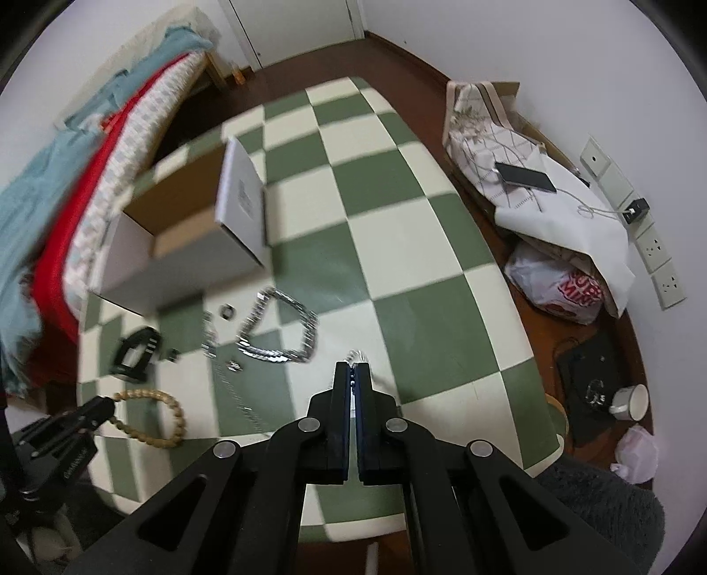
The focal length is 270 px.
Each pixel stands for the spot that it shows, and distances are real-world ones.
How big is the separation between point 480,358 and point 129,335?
1.128 ft

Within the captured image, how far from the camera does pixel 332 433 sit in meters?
0.08

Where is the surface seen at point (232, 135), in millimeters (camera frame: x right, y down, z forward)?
(-187, -258, 340)

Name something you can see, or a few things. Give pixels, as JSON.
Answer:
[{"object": "thin chain", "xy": [358, 354]}]

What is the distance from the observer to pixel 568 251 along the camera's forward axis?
41.2 centimetres

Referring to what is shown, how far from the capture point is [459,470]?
6.1cm

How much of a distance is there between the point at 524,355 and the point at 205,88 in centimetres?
258.7

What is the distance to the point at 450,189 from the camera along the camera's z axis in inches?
9.10

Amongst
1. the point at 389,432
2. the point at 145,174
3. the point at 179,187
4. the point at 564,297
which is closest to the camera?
the point at 389,432

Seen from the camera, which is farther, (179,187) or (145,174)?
(145,174)

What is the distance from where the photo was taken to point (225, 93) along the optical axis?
4.702 ft

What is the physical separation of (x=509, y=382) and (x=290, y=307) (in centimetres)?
18.0

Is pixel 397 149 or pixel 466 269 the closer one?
pixel 466 269

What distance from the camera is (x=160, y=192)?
0.24 m

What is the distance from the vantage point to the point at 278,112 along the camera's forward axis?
13.33 inches

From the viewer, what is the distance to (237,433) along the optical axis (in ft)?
0.62

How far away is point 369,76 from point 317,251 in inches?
58.84

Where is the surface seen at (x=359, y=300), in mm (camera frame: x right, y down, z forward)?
(6, 0, 210)
